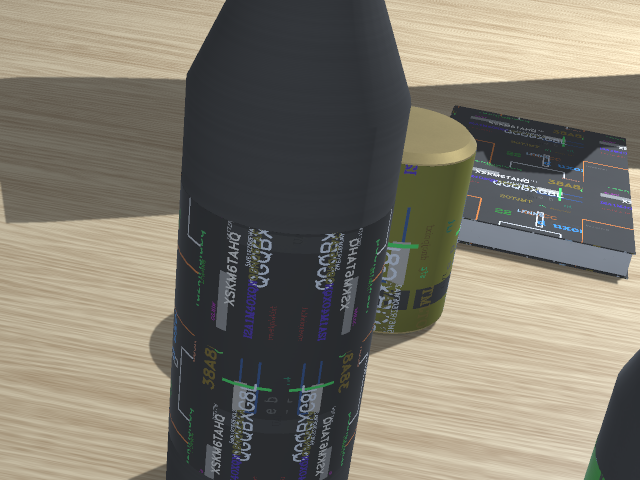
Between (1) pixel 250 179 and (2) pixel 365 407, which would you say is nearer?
(1) pixel 250 179

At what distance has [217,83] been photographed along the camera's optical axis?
303mm

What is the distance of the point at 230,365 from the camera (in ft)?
1.12

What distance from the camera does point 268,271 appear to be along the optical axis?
31.9cm

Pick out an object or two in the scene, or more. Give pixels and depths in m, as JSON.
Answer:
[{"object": "book", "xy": [548, 193], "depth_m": 0.682}]

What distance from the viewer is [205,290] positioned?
33.3 cm

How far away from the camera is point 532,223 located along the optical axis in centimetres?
63.7

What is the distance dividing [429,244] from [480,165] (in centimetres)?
21.9

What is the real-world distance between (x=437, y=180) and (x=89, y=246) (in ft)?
0.73

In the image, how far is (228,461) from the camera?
0.36 meters

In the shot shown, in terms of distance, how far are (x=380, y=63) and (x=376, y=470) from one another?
0.21 metres

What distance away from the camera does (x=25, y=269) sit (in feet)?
1.82

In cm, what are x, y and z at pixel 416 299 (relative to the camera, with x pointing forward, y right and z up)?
(52.5, 5.2, -3.2)

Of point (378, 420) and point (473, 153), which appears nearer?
point (378, 420)

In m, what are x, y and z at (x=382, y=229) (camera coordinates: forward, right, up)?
(0.333, 0.021, 0.004)

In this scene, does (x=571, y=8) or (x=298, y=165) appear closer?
(x=298, y=165)

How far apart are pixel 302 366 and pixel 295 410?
0.02m

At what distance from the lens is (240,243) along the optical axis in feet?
1.04
